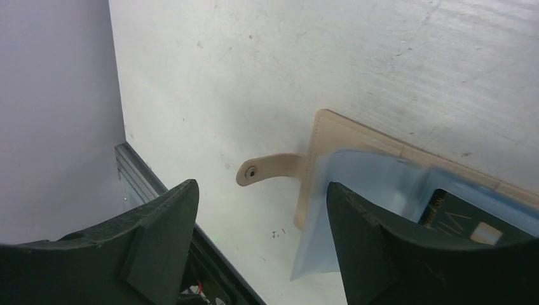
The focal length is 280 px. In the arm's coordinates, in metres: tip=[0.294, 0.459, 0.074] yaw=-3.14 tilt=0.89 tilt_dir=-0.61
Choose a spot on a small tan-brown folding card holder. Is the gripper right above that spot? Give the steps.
Small tan-brown folding card holder: at (339, 133)
Spot straight below the gripper: (326, 153)
Error right in the picture ≈ 0.008 m
Error up in the picture ≈ 0.017 m
Picture right, in the arm's axes = (cos(yaw), sin(yaw)) = (cos(-3.14), sin(-3.14)) = (-1.000, -0.002)
Picture up, in the arm's axes = (-sin(yaw), cos(yaw)) = (0.002, -1.000)
Move = error right · picture right + error up · picture up = 0.008 · (-1.000, -0.002) + 0.017 · (0.002, -1.000) = (-0.008, -0.017) m
Goal = tip + move = (0.294, 0.459) + (-0.008, -0.017) = (0.286, 0.442) m
Length of the move = √((-0.008)² + (-0.017)²) = 0.019 m
Lined up (within 0.02 m)? 0.019 < 0.02, so yes
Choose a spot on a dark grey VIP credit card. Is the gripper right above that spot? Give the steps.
Dark grey VIP credit card: at (452, 216)
Spot straight below the gripper: (326, 153)
Error right in the picture ≈ 0.080 m
Error up in the picture ≈ -0.004 m
Picture right, in the arm's axes = (cos(yaw), sin(yaw)) = (cos(-3.14), sin(-3.14)) = (-1.000, -0.002)
Picture up, in the arm's axes = (-sin(yaw), cos(yaw)) = (0.002, -1.000)
Move = error right · picture right + error up · picture up = 0.080 · (-1.000, -0.002) + (-0.004) · (0.002, -1.000) = (-0.080, 0.004) m
Goal = tip + move = (0.294, 0.459) + (-0.080, 0.004) = (0.214, 0.463) m
Length of the move = √((-0.080)² + 0.004²) = 0.080 m
Lined up (within 0.02 m)? 0.080 ≥ 0.02, so no
